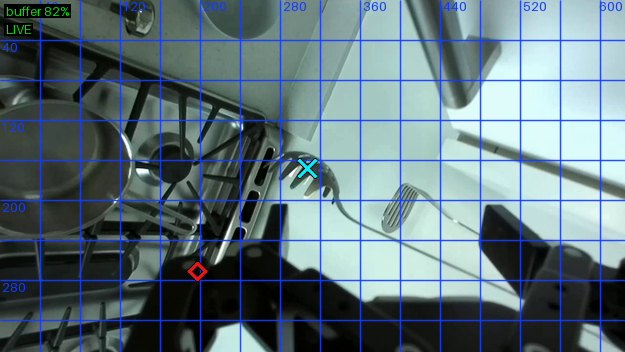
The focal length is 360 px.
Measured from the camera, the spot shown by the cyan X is 0.342 metres away.
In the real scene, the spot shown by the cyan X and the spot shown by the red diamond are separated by 0.243 metres, point to point.
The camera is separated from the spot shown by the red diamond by 0.103 metres.
